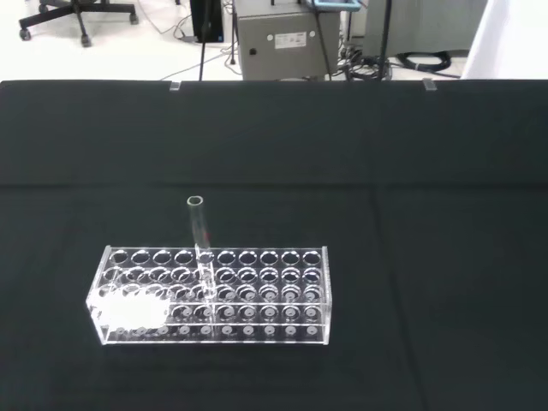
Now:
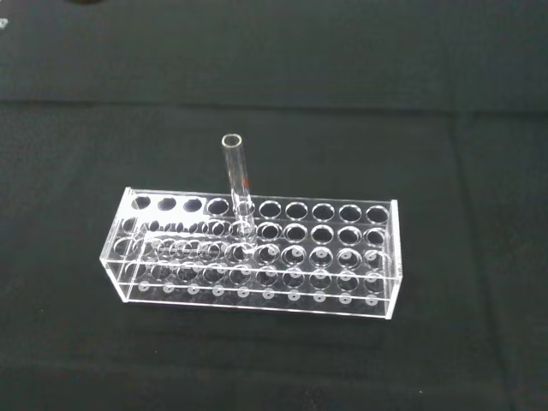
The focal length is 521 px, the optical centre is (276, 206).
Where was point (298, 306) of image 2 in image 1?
[252, 338]
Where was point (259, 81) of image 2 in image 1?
[215, 164]
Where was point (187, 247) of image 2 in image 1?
[158, 291]
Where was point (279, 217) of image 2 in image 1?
[234, 263]
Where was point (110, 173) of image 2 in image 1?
[89, 241]
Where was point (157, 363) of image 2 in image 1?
[134, 391]
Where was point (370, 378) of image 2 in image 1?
[312, 392]
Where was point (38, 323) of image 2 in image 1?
[27, 365]
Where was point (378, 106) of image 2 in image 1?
[314, 181]
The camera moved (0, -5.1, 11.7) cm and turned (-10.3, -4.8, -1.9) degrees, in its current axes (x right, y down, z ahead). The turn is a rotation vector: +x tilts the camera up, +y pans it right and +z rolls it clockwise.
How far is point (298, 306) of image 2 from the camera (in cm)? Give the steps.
In image 1: (252, 338)
Lens distortion: small
Corrected for the turn = (252, 338) rotated by (10.3, 4.8, 1.9) degrees = (293, 241)
Shift in y = 241 - 306 = -65 px
Pixels from centre = 241 - 206 = 35 px
Depth = (focal length * move down - pixels from centre * move ahead) / shift = (521 * (-5.1) - 35 * 11.7) / (-65) = (-2657.1 - 409.5) / (-65) = -3066.6 / (-65) = 47.2 cm
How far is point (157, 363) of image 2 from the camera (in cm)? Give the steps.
In image 1: (134, 391)
Lens distortion: small
Corrected for the turn = (134, 391) rotated by (10.3, 4.8, 1.9) degrees = (181, 285)
Shift in y = 285 - 363 = -78 px
Pixels from centre = 285 - 206 = 79 px
Depth = (focal length * move down - pixels from centre * move ahead) / shift = (521 * (-5.1) - 79 * 11.7) / (-78) = (-2657.1 - 924.3) / (-78) = -3581.4 / (-78) = 45.9 cm
